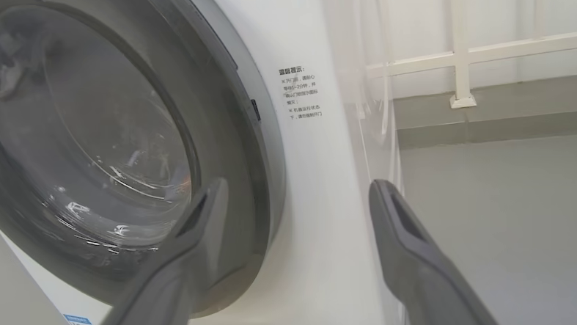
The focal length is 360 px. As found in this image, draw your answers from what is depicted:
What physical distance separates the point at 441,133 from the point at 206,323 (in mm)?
876

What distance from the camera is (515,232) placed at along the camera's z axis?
2.424ft

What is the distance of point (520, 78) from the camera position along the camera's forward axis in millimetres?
1173

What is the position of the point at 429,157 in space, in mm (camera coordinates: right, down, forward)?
(416, -15, 1072)

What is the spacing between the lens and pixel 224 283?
379mm

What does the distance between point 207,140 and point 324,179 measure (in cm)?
11.5

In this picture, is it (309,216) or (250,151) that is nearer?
(250,151)

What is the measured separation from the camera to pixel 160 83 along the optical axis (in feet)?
0.98

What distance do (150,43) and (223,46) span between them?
0.187 ft

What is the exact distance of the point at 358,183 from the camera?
339mm

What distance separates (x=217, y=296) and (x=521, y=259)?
1.943 ft

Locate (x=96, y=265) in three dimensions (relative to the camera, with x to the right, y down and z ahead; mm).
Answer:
(-259, 139, 477)

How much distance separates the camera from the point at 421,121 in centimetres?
112.6

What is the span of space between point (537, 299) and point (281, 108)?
58.0cm

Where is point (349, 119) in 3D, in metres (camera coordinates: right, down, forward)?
(0.053, -0.038, 0.318)

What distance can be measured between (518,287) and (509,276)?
0.084ft

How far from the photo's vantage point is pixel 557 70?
112.9 centimetres

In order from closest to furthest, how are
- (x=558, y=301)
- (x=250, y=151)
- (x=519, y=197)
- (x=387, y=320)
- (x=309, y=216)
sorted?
(x=250, y=151) → (x=309, y=216) → (x=387, y=320) → (x=558, y=301) → (x=519, y=197)

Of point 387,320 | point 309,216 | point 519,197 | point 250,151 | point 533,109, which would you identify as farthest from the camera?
point 533,109

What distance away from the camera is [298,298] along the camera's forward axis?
439 mm

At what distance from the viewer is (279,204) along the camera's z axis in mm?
348

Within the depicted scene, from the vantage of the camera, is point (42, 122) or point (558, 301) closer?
point (42, 122)
